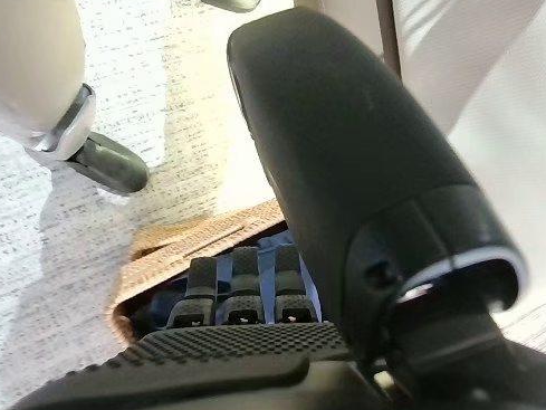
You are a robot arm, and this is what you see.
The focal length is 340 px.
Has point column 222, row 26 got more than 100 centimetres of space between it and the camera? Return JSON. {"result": false}
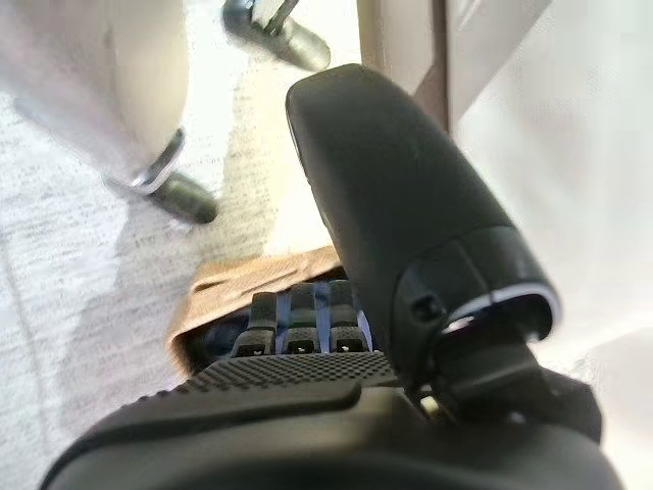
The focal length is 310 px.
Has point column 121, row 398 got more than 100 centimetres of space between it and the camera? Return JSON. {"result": false}
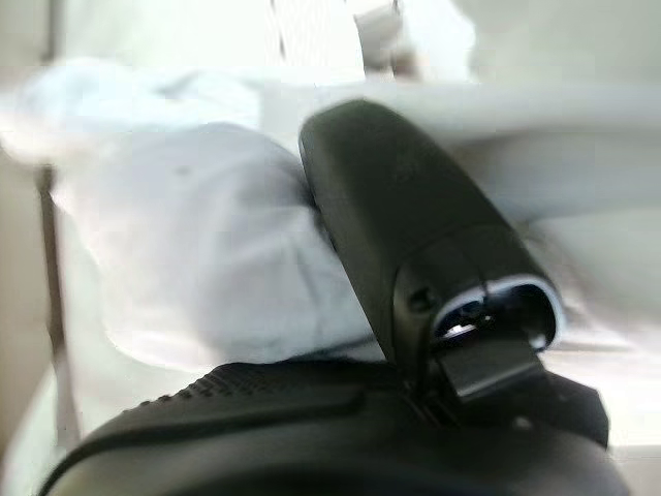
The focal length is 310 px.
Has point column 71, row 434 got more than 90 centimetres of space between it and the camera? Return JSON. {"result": false}
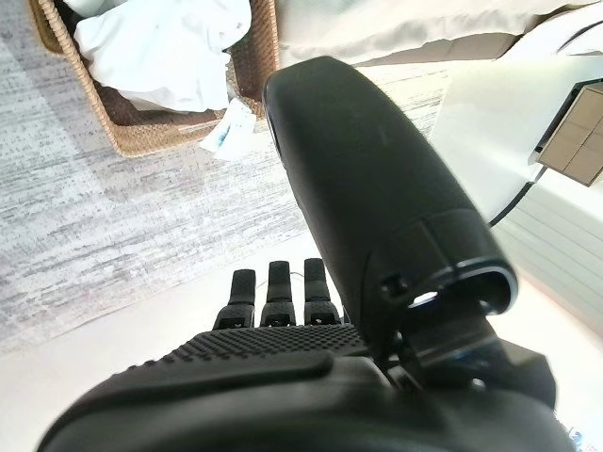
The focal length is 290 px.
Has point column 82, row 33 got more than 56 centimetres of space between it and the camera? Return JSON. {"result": false}
